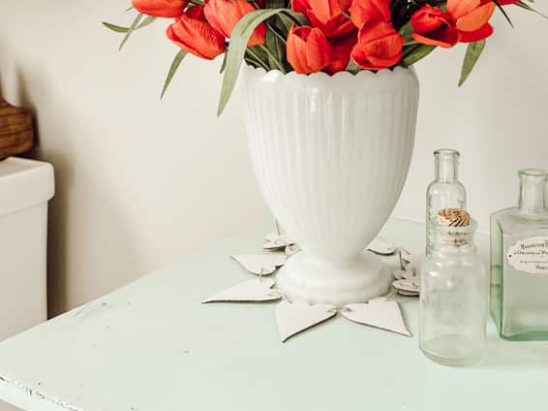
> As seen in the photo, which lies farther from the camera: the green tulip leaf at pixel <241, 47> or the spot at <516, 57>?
The spot at <516, 57> is further.
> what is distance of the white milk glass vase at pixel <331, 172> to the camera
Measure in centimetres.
Somewhere near 107.2 cm.
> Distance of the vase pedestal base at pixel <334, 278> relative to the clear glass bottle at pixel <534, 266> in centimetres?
About 21.0 cm apart.
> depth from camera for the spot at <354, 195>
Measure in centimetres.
That's 108.4 cm.
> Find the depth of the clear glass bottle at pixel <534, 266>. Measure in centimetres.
I'd estimate 102.5 cm.
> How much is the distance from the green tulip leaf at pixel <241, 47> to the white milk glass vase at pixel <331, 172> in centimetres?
roughly 15.6 cm
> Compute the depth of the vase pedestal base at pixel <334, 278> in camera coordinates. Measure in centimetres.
Estimated at 112.4 cm.
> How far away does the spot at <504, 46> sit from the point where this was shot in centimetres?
It's roughly 128.9 cm from the lens.
